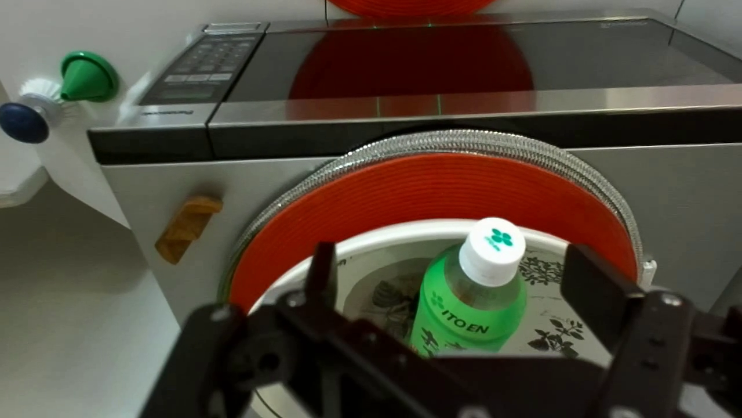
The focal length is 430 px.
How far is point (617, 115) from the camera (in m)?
0.302
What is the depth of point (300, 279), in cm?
27.9
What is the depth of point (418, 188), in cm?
31.2
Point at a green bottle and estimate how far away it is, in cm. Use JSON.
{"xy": [472, 289], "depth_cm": 23.9}
